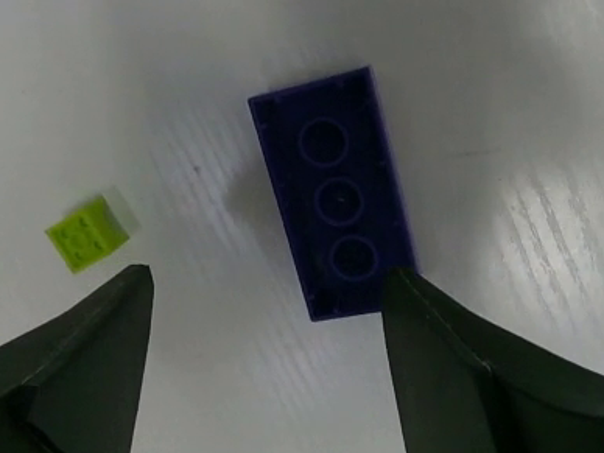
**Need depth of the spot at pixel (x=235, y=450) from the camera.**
0.206 meters.

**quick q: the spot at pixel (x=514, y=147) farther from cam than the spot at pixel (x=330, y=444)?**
No.

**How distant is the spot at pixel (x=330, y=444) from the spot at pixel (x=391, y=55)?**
0.121 meters.

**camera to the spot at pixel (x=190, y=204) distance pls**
0.180 meters.

